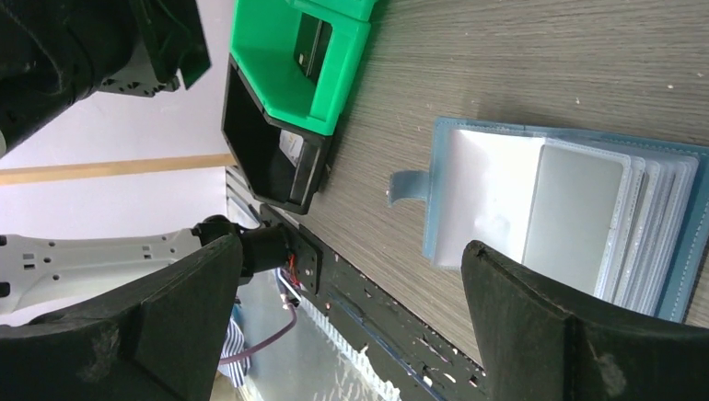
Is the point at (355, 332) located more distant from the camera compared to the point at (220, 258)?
Yes.
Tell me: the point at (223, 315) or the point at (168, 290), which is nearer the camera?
Closer: the point at (168, 290)
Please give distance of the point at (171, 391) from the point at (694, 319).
Best guess: 23.5 centimeters.
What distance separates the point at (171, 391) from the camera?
Maybe 9.4 centimeters.
